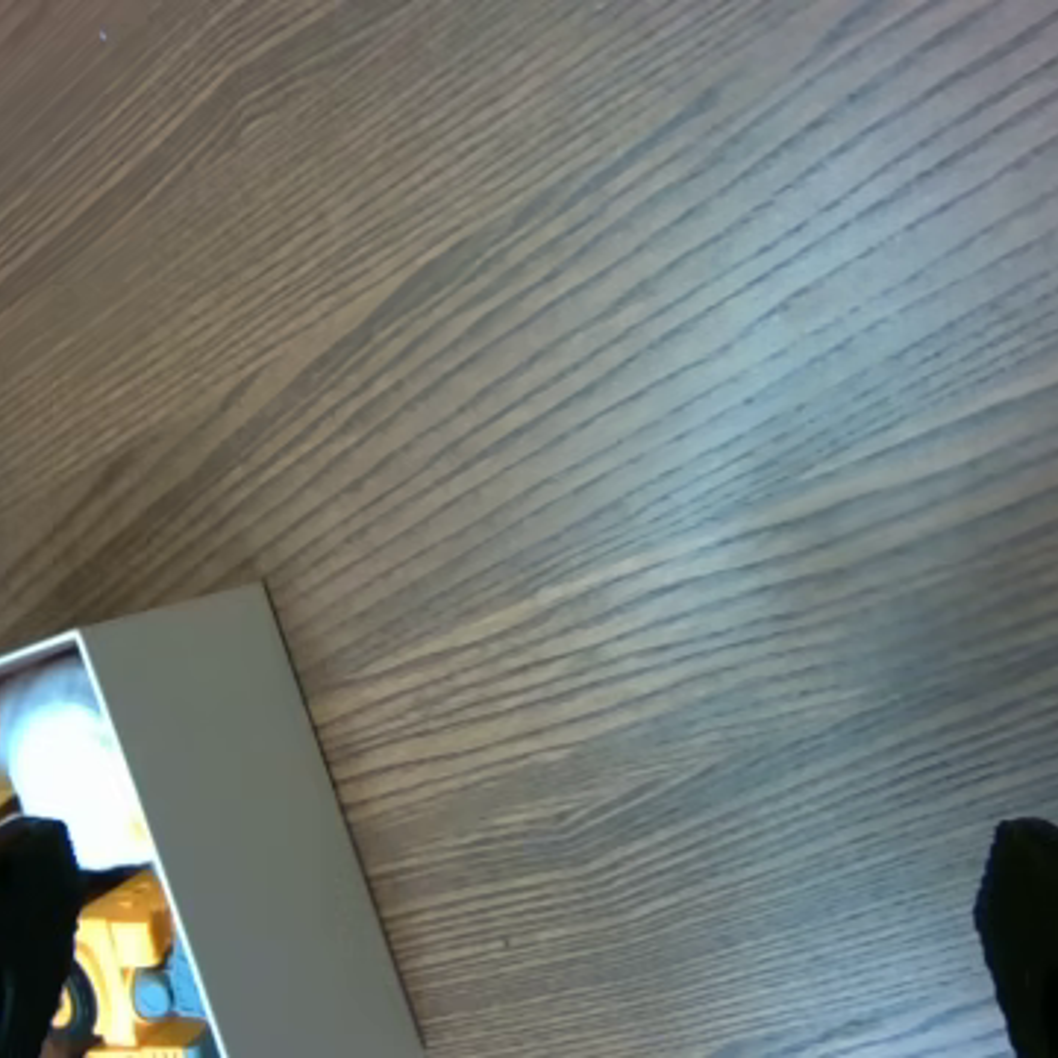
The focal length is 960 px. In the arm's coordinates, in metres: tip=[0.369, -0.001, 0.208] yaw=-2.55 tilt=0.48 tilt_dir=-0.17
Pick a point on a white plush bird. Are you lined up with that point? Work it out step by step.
White plush bird: pixel (30, 747)
Where the gripper would land: (763, 570)
Error right in the image ≈ -0.240 m
Error up in the image ≈ -0.067 m
Image right, in the arm's axes = (cos(yaw), sin(yaw)) = (cos(-2.55), sin(-2.55)) = (-0.830, -0.558)
Image up, in the arm's axes = (-sin(yaw), cos(yaw)) = (0.558, -0.830)
Move = error right · image right + error up · image up = -0.240 · (-0.830, -0.558) + (-0.067) · (0.558, -0.830) = (0.162, 0.190) m
New position = tip + move = (0.369, -0.001) + (0.162, 0.190) = (0.531, 0.189) m
Length of the move = √(0.162² + 0.190²) = 0.250 m
Lined up (within 0.02 m)? 0.250 ≥ 0.02, so no
